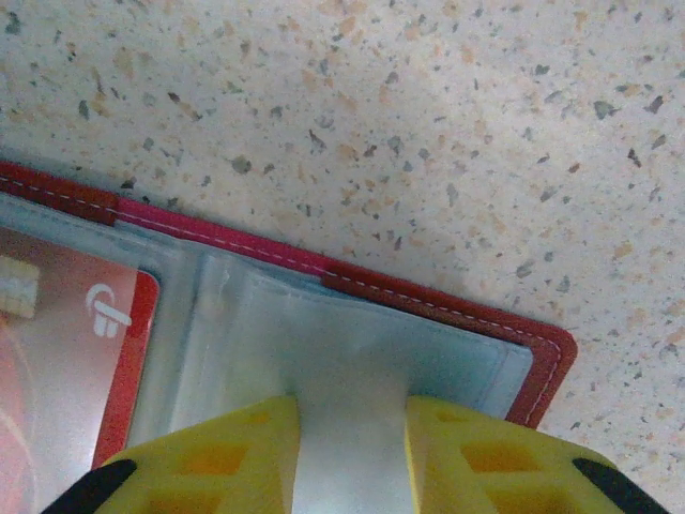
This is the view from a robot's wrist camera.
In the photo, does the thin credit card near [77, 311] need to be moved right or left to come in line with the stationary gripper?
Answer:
right
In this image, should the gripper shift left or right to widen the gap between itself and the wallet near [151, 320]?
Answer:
right
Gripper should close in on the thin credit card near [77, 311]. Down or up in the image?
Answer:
up
